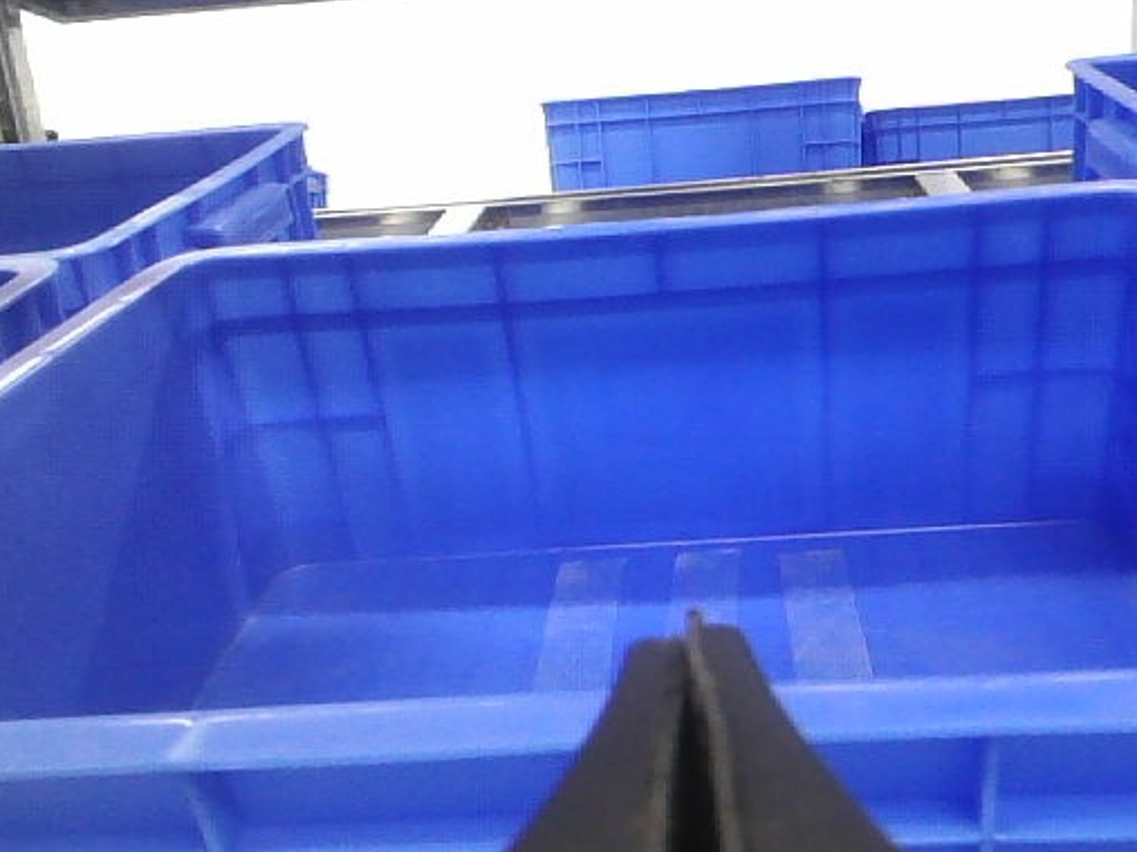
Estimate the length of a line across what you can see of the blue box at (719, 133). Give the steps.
Real size ≈ 41.9 cm
Opposite edges: (550, 147), (860, 122)
Apparent size = √((860 − 550)² + (147 − 122)²) = 311 px
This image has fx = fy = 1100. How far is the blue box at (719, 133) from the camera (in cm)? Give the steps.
Depth = focal length × real size / apparent size = 1100 × 41.9 / 311 = 148.2 cm
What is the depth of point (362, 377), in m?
0.498
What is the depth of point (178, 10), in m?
2.058
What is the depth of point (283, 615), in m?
0.505
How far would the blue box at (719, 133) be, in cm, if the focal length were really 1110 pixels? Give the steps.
Depth = focal length × real size / apparent size = 1110 × 41.9 / 311 = 149.5 cm
